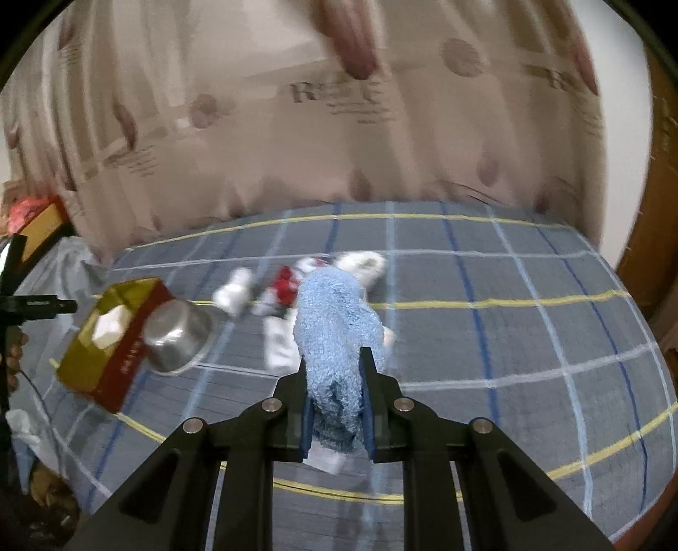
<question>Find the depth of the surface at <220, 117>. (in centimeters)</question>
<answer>40.6 centimeters, roughly.</answer>
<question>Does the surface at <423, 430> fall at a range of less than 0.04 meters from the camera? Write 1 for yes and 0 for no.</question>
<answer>0</answer>
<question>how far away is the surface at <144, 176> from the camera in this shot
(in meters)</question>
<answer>Roughly 0.489 meters.</answer>
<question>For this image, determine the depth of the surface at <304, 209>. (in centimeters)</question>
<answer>Looks like 52.3 centimeters.</answer>
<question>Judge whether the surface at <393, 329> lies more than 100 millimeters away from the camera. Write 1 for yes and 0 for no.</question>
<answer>1</answer>
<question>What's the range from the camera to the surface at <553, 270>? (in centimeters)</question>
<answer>31.1 centimeters.</answer>
